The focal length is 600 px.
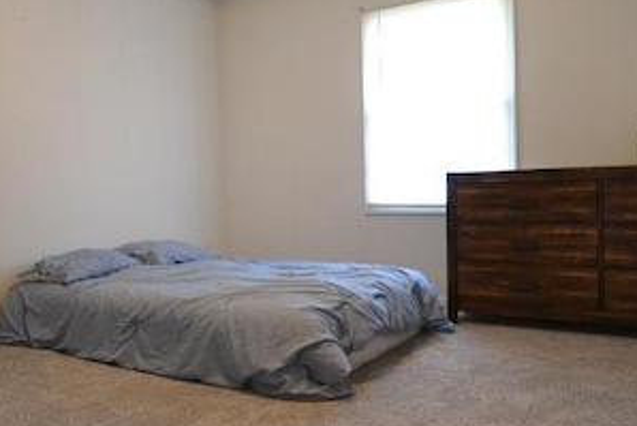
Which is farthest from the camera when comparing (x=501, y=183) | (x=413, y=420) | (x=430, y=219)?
(x=430, y=219)

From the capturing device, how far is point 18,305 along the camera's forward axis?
125 inches

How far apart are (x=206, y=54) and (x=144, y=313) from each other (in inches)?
111

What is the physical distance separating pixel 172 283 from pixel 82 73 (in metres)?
1.69

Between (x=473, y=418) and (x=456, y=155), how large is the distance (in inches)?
92.3

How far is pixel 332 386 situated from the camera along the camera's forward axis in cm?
239

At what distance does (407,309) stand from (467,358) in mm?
361

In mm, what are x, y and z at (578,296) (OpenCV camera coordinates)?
(1371, 449, 3494)

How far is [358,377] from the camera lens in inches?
105

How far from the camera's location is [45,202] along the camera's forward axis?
356 centimetres

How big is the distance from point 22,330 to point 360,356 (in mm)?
1869

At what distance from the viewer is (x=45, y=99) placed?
355 centimetres

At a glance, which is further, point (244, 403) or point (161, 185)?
point (161, 185)

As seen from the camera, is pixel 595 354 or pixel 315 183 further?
pixel 315 183

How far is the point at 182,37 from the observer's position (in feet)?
15.3

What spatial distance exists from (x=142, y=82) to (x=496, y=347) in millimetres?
2940

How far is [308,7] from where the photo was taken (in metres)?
4.67

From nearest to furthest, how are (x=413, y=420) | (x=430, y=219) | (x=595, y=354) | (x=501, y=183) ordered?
(x=413, y=420) < (x=595, y=354) < (x=501, y=183) < (x=430, y=219)

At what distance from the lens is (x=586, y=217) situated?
11.3 feet

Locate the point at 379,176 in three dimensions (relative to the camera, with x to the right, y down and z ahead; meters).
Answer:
(0.41, -0.27, 4.50)

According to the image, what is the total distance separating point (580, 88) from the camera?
3.86m

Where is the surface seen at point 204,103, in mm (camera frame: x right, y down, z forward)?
(-976, -910, 4897)

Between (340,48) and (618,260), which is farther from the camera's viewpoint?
(340,48)
